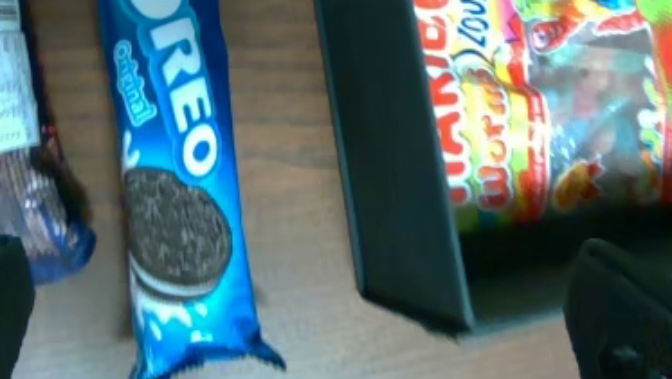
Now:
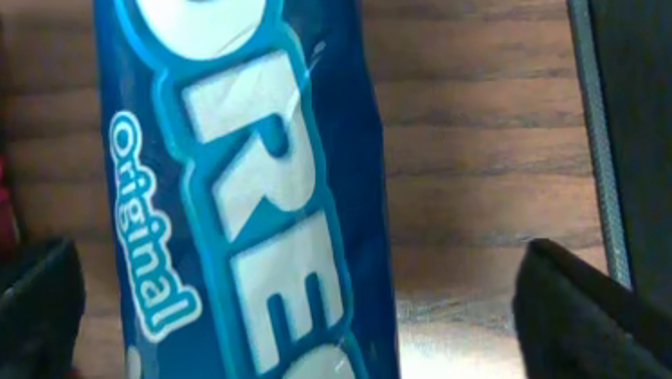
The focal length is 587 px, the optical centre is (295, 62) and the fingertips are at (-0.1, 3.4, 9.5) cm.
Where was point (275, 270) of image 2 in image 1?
[185, 96]
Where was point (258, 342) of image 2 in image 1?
[179, 122]
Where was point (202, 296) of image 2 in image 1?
[157, 107]
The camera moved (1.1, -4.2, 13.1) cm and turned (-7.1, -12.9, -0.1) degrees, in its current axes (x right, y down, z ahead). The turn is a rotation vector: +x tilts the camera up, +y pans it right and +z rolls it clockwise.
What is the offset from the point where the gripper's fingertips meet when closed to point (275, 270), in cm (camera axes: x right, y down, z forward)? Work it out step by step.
In image 1: (185, 96)
Lens distortion: small
With the camera's turn undone = (185, 96) rotated by (7.1, 12.9, 0.1) degrees = (319, 23)
Shift in y = 23 - 270 = -247 px
Pixels from centre = 23 - 62 = -39 px
Depth = (focal length * move down - pixels from centre * move ahead) / shift = (587 * (-4.2) - (-39) * 13.1) / (-247) = (-2465.4 - (-510.9)) / (-247) = -1954.5 / (-247) = 7.9 cm
Right of the camera = (x - centre x) * depth / focal length = (275 - 295) * 7.9 / 587 = -0.3 cm
Down from the camera = (y - centre y) * depth / focal length = (270 - 62) * 7.9 / 587 = 2.8 cm
From the fingertips = (right, down, depth) - fingertips = (-0.3, 2.8, 7.9) - (-0.1, 3.4, 9.5) = (-0.2, -0.6, -1.6) cm
Would the fingertips close on that exact spot? maybe
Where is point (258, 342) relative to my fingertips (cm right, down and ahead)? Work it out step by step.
In image 1: (179, 122)
Lens distortion: small
With the camera's turn undone = (179, 122) rotated by (7.1, 12.9, 0.1) degrees = (313, 48)
Shift in y = 48 - 342 = -294 px
Pixels from centre = 48 - 62 = -14 px
Depth = (focal length * move down - pixels from centre * move ahead) / shift = (587 * (-4.2) - (-14) * 13.1) / (-294) = (-2465.4 - (-183.4)) / (-294) = -2282 / (-294) = 7.8 cm
Right of the camera = (x - centre x) * depth / focal length = (258 - 295) * 7.8 / 587 = -0.5 cm
Down from the camera = (y - centre y) * depth / focal length = (342 - 62) * 7.8 / 587 = 3.7 cm
From the fingertips = (right, down, depth) - fingertips = (-0.5, 3.7, 7.8) - (-0.1, 3.4, 9.5) = (-0.4, 0.3, -1.7) cm
Would the fingertips close on that exact spot? yes
